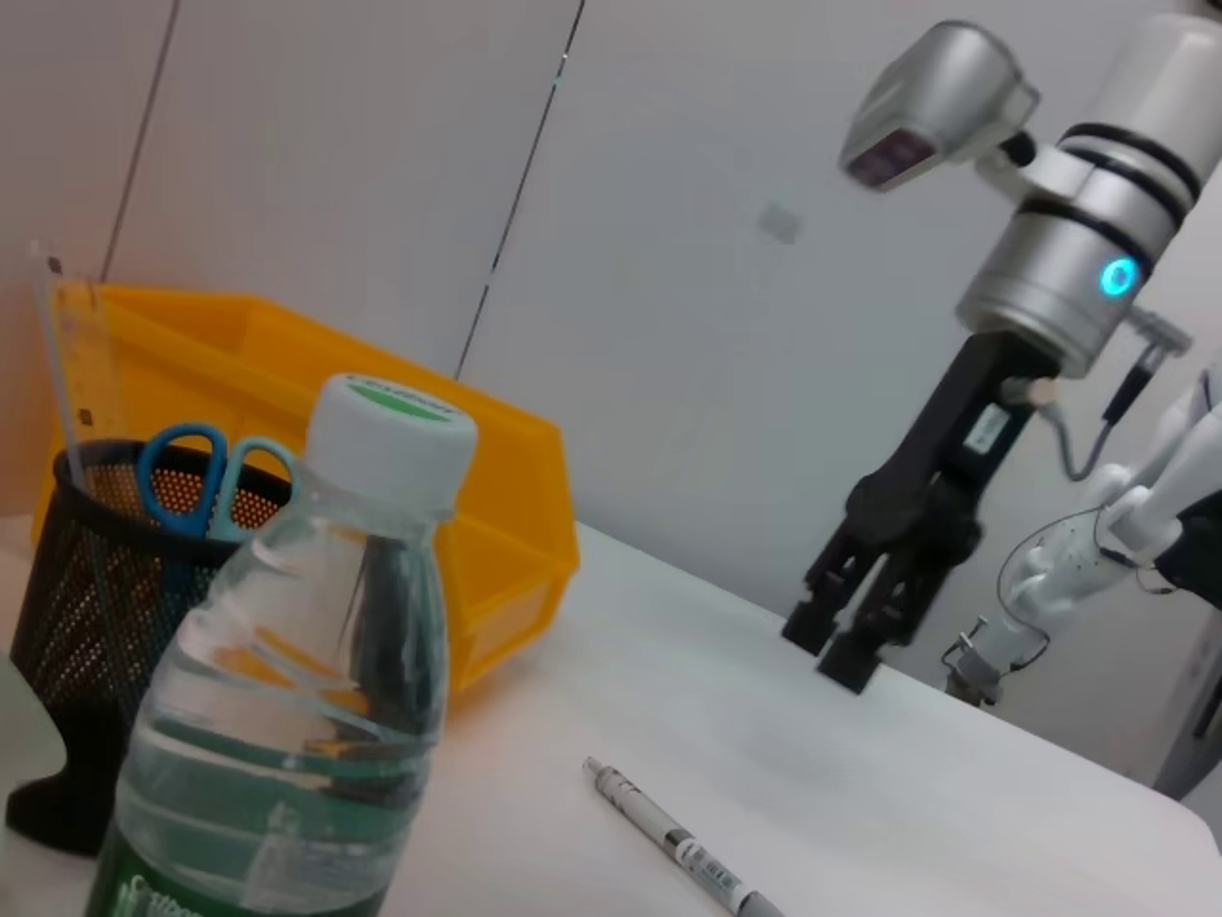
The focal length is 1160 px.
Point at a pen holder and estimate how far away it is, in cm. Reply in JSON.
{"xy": [96, 612], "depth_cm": 33.2}
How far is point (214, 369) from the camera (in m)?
0.467
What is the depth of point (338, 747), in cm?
21.9
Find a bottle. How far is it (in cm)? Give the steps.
Pixel: (289, 726)
Edge pixels: (178, 631), (444, 709)
Size in the image = sqrt((444 - 178)^2 + (709 - 631)^2) = 277 px
Real size ≈ 5.3 cm
Depth = focal length * real size / size in the image = 1160 * 5.3 / 277 = 22.2 cm
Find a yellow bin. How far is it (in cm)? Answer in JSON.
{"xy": [480, 554], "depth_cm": 57.0}
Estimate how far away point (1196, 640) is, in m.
2.262
